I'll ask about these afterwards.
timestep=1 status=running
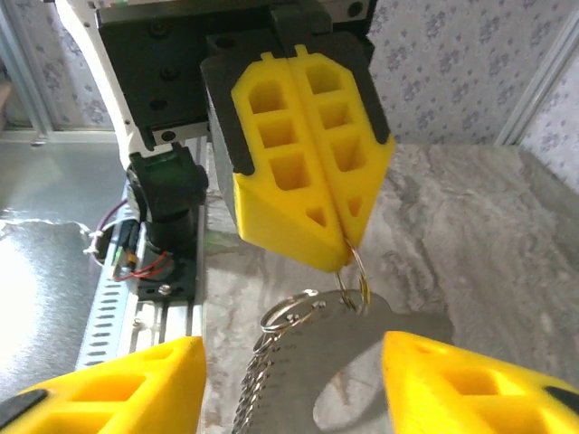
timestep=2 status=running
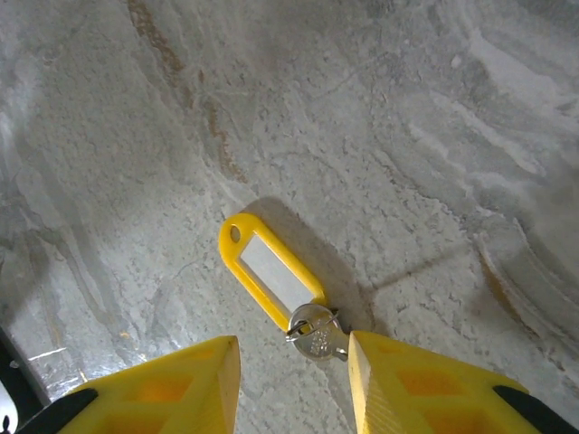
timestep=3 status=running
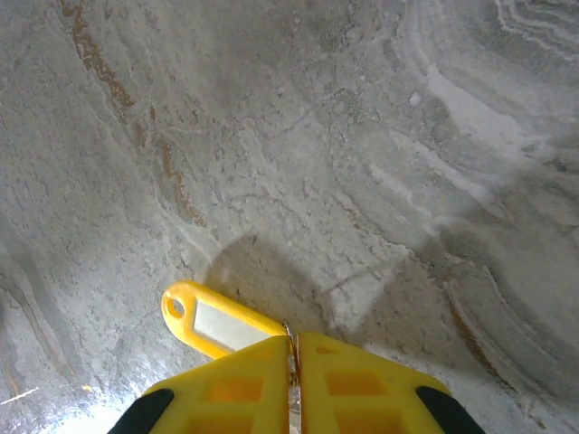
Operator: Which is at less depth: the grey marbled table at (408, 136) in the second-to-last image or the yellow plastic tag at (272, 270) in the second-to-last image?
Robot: The grey marbled table.
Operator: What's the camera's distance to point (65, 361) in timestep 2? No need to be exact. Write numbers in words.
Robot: Eighteen centimetres.
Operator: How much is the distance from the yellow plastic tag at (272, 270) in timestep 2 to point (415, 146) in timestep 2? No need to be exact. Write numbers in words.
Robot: Six centimetres.
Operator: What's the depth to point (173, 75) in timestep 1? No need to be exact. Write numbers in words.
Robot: Twelve centimetres.
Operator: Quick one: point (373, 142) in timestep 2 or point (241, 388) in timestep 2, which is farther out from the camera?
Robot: Point (241, 388) in timestep 2.
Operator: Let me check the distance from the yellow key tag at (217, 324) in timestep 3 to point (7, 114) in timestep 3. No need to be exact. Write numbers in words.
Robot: Fifteen centimetres.
